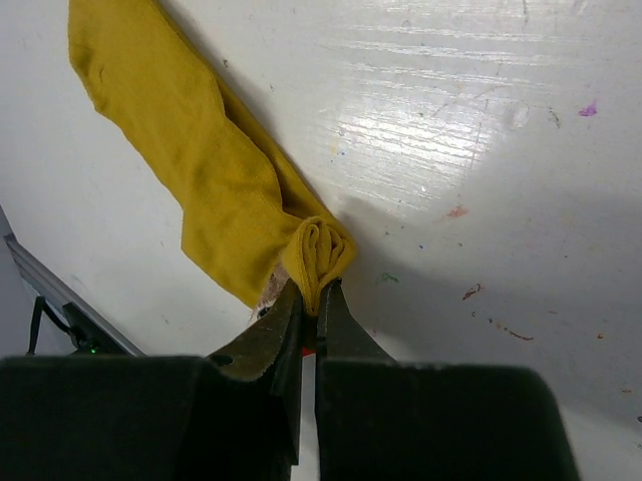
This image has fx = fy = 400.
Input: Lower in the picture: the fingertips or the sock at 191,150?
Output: The fingertips.
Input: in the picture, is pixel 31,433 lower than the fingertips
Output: Yes.
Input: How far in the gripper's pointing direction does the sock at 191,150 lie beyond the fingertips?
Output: Approx. 5.7 centimetres.
